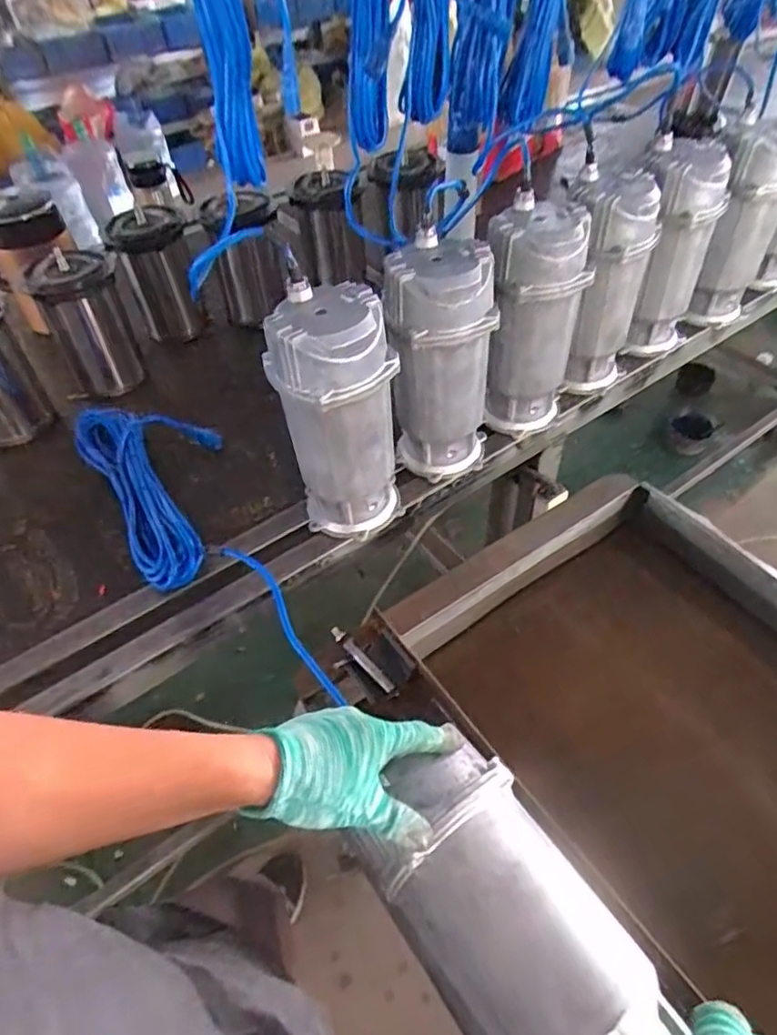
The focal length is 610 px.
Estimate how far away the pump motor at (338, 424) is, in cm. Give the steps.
Opposite edges: (304, 281), (378, 529)
Physical size ≈ 31.1 cm
Size in the image = √((378 − 304)² + (529 − 281)²) = 259 px
Depth = focal length × physical size / size in the image = 610 × 31.1 / 259 = 73.2 cm
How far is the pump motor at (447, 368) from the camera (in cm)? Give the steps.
Opposite edges: (432, 225), (457, 474)
Physical size ≈ 32.7 cm
Size in the image = √((457 − 432)² + (474 − 225)²) = 250 px
Depth = focal length × physical size / size in the image = 610 × 32.7 / 250 = 79.8 cm
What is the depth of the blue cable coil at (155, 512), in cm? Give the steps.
Opposite edges: (157, 414), (157, 590)
Physical size ≈ 24.7 cm
Size in the image = 590 − 414 = 176 px
Depth = focal length × physical size / size in the image = 610 × 24.7 / 176 = 85.6 cm
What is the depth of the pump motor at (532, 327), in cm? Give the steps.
Opposite edges: (532, 189), (531, 433)
Physical size ≈ 33.6 cm
Size in the image = √((532 − 531)² + (433 − 189)²) = 244 px
Depth = focal length × physical size / size in the image = 610 × 33.6 / 244 = 84.0 cm
